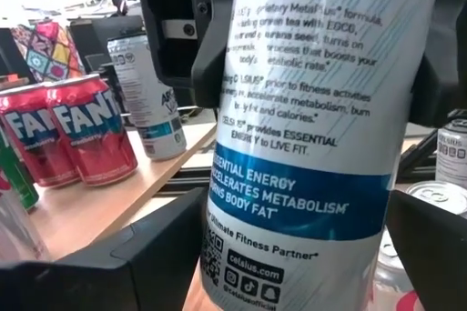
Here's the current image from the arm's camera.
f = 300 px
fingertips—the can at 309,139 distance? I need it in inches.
1.9 in
